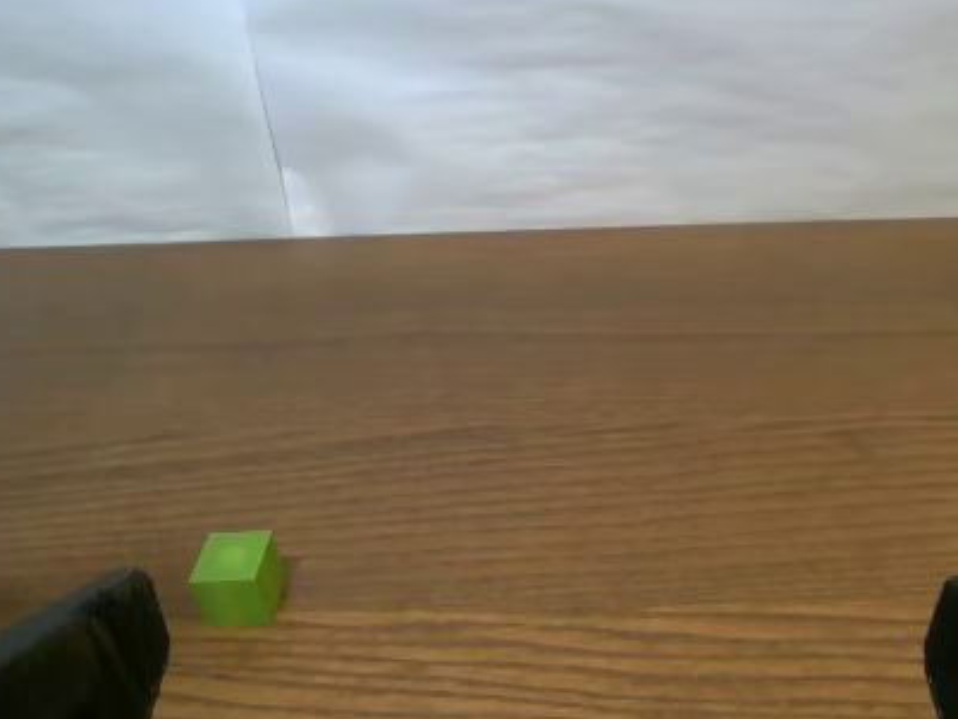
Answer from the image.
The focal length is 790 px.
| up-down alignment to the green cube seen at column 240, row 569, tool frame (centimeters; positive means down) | 14.0 |
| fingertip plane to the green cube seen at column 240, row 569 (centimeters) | 16.0 |
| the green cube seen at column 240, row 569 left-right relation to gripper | left |
